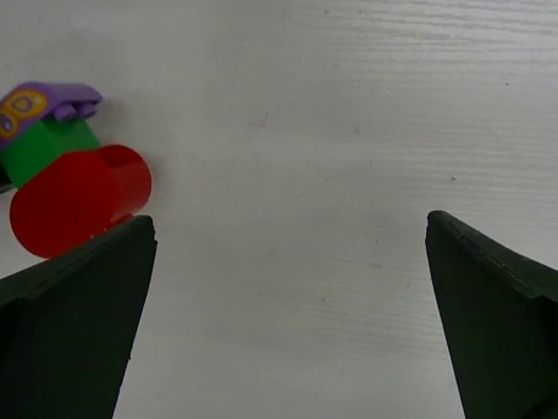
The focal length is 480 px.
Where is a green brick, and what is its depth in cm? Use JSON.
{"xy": [50, 138], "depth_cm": 22.0}
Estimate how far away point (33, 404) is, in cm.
8.2
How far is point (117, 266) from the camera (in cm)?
11.9
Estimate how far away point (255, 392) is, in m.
0.290
